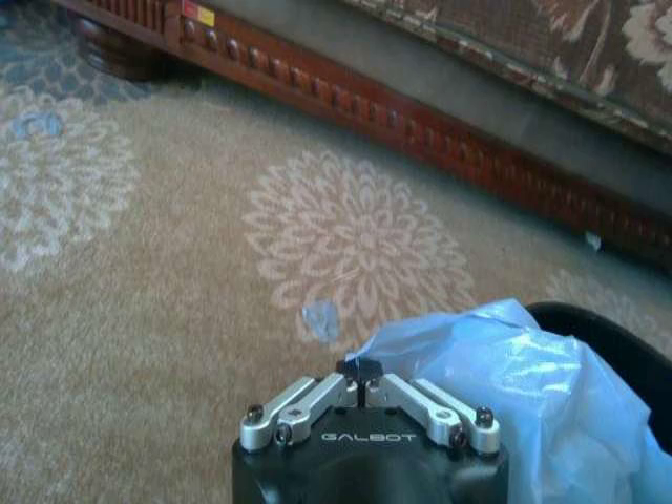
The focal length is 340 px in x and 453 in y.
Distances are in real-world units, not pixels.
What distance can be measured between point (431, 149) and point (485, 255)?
0.709 feet

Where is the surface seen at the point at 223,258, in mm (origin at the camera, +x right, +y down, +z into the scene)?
(-174, 3, 503)

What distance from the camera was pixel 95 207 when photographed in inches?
18.69

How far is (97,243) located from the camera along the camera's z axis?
444 mm

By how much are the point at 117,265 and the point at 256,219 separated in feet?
0.682

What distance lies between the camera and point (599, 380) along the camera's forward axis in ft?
0.485

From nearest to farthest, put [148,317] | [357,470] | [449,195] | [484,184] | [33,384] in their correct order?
[357,470]
[33,384]
[148,317]
[484,184]
[449,195]

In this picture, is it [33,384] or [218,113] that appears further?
[218,113]

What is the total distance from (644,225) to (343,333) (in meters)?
0.791

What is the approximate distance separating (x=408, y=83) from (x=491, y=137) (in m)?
0.198

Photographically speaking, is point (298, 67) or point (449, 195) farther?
point (449, 195)

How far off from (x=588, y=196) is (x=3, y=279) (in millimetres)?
1020

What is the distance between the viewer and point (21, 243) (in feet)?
1.340

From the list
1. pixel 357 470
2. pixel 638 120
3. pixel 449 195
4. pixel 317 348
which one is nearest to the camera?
pixel 357 470

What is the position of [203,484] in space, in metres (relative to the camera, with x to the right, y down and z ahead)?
(-0.135, 0.167, 0.331)

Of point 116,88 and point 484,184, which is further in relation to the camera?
point 484,184

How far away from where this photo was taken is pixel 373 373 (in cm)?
16.5

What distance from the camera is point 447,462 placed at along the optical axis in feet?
0.363

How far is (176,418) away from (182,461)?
3.5 centimetres

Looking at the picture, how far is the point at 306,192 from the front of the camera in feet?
2.171

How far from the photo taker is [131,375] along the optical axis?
0.367 metres

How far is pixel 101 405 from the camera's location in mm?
341

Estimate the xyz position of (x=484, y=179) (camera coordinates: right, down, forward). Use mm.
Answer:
(310, -124, 738)
